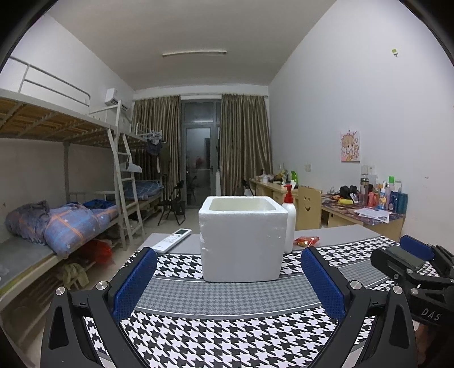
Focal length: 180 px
Would the white foam box near [241, 241] be too wide for fingers opened to 10 cm? Answer yes or no.

yes

The white foam box near [241, 241] is staying where it is; to get the white remote there, must it go farther from the camera or closer to it?

closer

